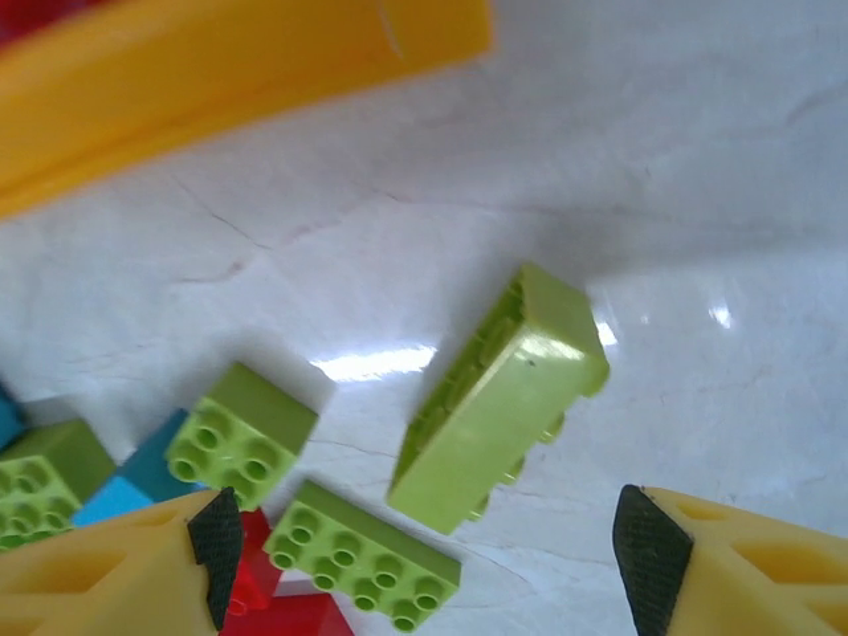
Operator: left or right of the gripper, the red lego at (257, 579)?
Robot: left
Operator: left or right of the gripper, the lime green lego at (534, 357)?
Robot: right
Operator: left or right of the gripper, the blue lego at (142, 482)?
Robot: left
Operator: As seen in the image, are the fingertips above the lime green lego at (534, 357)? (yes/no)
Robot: no
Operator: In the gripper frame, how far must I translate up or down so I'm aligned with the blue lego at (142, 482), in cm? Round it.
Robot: down: 3 cm
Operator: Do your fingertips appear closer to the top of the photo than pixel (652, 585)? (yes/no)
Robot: yes
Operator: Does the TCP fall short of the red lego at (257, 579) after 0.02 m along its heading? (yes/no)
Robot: yes
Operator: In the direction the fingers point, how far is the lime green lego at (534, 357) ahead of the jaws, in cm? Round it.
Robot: roughly 2 cm
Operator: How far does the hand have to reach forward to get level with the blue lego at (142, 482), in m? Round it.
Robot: roughly 0.04 m
